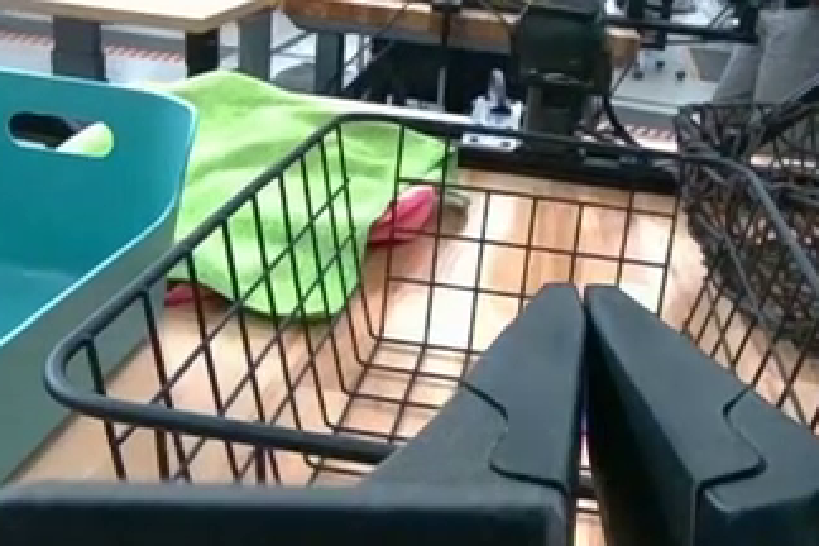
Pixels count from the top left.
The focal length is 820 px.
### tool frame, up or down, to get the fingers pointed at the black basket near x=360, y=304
down

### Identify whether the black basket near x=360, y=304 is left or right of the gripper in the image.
left

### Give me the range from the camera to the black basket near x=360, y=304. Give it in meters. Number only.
0.492

